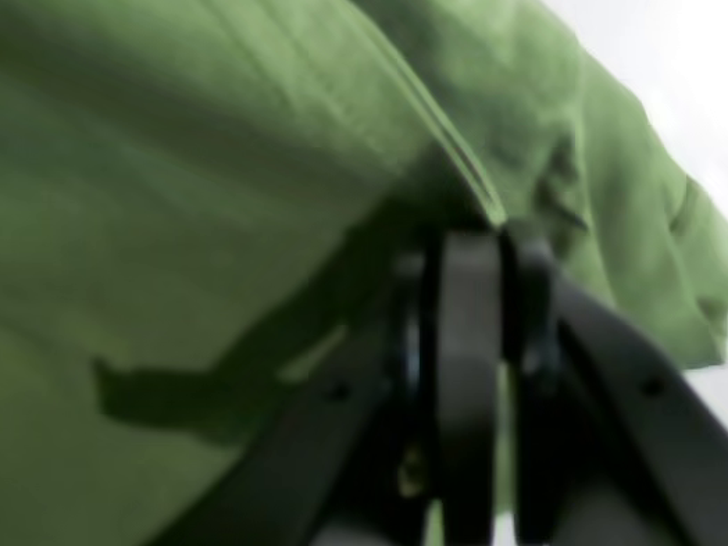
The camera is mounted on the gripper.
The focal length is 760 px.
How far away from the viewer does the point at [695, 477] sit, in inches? 2.6 in.
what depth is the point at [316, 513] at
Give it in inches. 2.6 in.
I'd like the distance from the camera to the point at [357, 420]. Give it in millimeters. 79 mm.
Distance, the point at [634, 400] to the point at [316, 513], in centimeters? 3.4 cm.
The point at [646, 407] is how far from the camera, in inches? 2.9 in.
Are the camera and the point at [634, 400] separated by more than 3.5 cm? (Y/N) Y.
